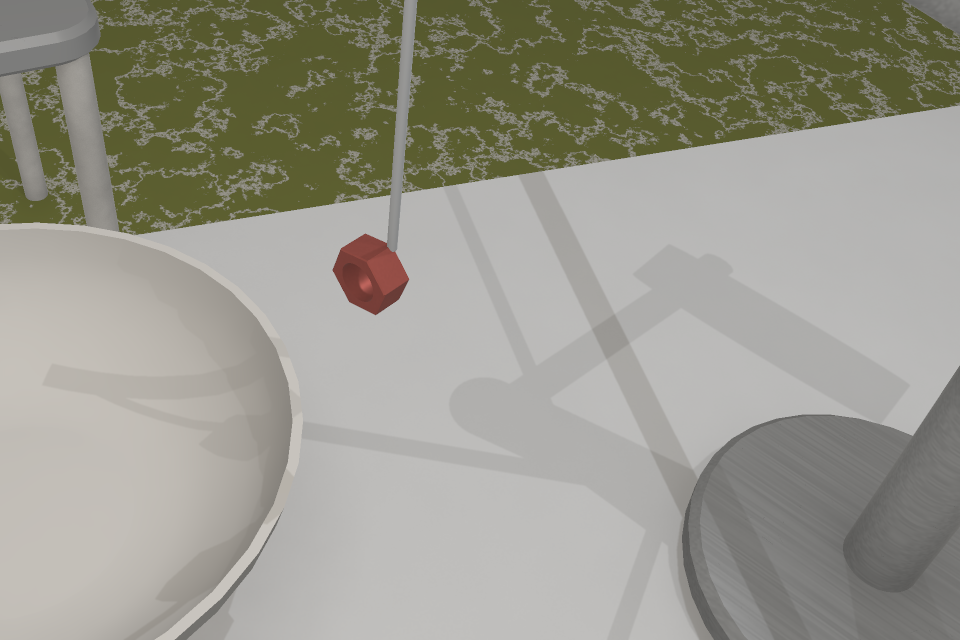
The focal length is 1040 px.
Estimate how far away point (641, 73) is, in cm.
176.0
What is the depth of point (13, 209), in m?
1.343
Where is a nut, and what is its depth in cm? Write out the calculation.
Pixel: (377, 270)
Edge pixels: (351, 242), (389, 305)
Span in pixels = √((389 − 351)² + (305 − 242)²) = 74 px
Actual span ≈ 1.8 cm
Depth = focal length × actual span ÷ span in pixels = 1040 × 1.8 ÷ 74 = 25.3 cm
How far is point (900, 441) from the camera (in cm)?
36.5
